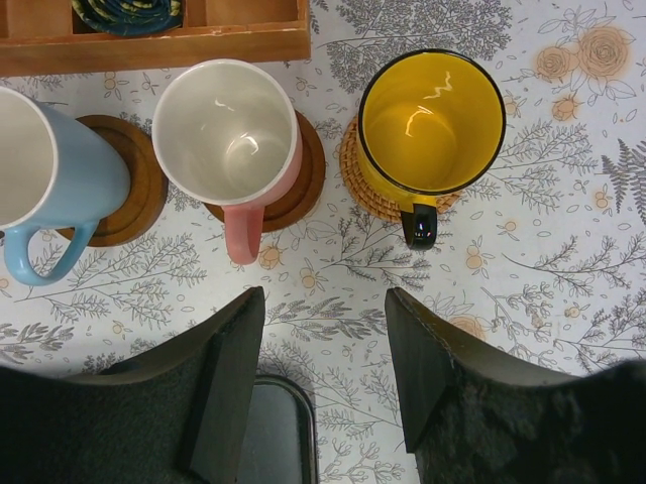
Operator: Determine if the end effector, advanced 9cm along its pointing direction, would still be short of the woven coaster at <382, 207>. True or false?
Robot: True
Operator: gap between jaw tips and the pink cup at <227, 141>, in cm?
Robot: 20.5cm away.
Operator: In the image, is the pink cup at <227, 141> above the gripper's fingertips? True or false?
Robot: True.
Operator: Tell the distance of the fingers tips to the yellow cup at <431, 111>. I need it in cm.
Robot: My estimate: 21.9cm.
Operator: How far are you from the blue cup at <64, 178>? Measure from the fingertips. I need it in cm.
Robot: Something like 18.2cm.
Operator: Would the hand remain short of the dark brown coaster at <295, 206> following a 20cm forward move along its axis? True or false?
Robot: False
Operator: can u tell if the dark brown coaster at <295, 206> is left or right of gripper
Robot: Left, I think.
